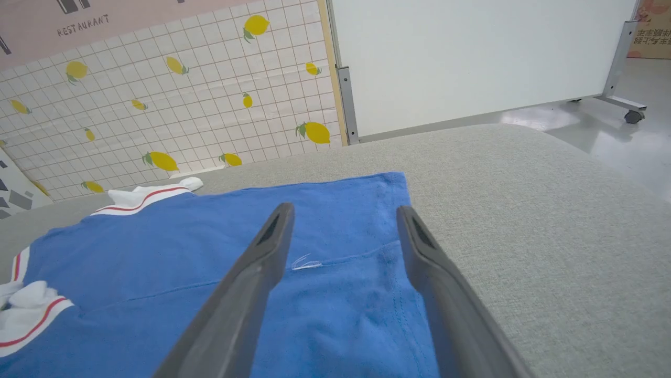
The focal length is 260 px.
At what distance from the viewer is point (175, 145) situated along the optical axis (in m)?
0.938

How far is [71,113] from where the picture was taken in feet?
2.776

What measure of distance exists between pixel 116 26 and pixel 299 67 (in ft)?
1.764

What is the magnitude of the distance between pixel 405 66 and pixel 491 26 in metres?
0.336

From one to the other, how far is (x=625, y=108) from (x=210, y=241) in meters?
1.718

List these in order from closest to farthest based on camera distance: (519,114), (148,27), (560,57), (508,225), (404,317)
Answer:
(404,317), (508,225), (148,27), (560,57), (519,114)

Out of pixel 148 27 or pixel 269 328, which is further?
pixel 148 27

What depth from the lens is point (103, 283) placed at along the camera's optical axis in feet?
0.826

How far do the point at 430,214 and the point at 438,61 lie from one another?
946 mm

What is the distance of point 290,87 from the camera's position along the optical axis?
85.2cm

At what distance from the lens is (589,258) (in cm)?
20.2

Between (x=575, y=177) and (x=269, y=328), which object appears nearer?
(x=269, y=328)

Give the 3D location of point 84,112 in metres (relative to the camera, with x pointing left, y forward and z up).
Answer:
(0.857, 0.849, 0.260)

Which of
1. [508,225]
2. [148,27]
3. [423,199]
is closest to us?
[508,225]

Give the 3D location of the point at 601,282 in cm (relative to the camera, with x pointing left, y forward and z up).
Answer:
(-19.9, 18.5, -7.1)

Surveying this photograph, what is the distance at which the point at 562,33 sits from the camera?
958mm

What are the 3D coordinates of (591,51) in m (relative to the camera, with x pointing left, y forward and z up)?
(-1.037, 1.000, 0.555)

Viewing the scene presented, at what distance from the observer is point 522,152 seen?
346 mm

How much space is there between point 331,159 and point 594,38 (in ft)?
4.265

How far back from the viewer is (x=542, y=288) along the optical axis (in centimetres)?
18.7

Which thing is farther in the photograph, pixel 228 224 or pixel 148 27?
pixel 148 27

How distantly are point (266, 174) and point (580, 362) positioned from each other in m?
0.380

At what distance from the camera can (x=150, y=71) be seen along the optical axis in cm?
79.2
